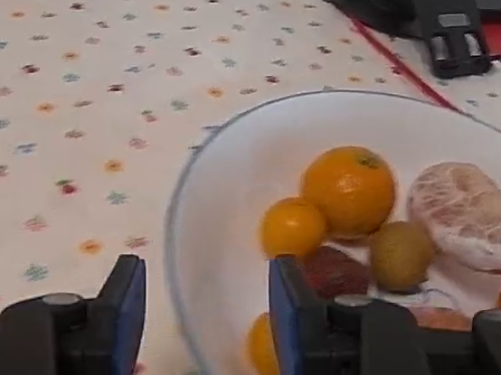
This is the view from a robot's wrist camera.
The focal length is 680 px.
> Does the small orange fruit at (352,186) have a width larger than 2 inches? Write 1 for yes and 0 for no.
0
> At what distance from the camera does the small orange fruit at (352,186) appear? Measure in inches. Tell me briefly.
The distance between the lens and the small orange fruit at (352,186) is 10.1 inches.
